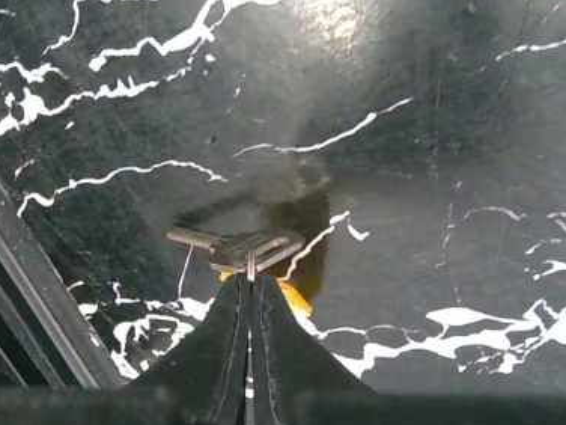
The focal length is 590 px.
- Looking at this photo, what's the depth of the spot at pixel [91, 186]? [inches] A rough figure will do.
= 8
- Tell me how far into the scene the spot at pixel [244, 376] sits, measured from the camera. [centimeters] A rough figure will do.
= 9
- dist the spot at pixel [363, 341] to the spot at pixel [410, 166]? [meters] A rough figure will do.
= 0.07
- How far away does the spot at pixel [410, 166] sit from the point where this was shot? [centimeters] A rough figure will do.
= 16
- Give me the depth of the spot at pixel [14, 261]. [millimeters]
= 238
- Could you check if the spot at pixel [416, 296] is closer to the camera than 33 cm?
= yes
